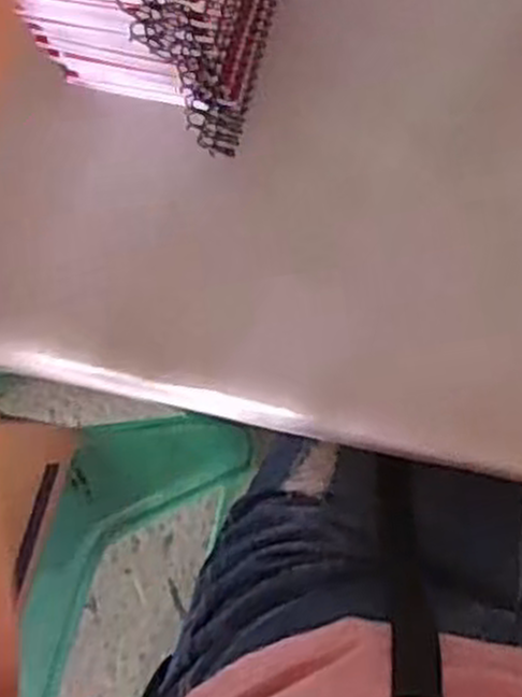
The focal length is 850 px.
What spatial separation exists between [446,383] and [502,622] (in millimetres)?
138

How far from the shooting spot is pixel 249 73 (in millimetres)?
420

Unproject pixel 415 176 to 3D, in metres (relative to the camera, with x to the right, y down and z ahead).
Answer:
(0.077, -0.085, 0.411)

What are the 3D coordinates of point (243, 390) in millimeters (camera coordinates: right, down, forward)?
(-7, 17, 414)

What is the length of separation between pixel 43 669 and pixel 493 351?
423 millimetres

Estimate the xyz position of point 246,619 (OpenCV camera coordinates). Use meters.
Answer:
(-0.004, 0.145, 0.530)

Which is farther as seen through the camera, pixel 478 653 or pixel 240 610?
pixel 240 610

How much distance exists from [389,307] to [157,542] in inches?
32.94

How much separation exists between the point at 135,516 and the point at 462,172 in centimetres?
46.3

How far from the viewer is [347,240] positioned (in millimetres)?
409

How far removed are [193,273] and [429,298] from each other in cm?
11.4

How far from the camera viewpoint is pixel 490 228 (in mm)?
405

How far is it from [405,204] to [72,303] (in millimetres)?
164

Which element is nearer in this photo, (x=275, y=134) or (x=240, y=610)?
(x=275, y=134)

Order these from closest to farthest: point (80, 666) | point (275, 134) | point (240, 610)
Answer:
1. point (275, 134)
2. point (240, 610)
3. point (80, 666)

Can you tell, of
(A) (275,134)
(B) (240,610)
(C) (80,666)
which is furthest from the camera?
(C) (80,666)

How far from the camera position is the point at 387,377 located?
41.0 centimetres

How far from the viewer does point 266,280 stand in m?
0.414

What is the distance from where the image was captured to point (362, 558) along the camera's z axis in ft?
1.705

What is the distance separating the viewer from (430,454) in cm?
41.1

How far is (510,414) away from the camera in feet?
1.331

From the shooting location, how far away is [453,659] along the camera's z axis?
43.0 cm
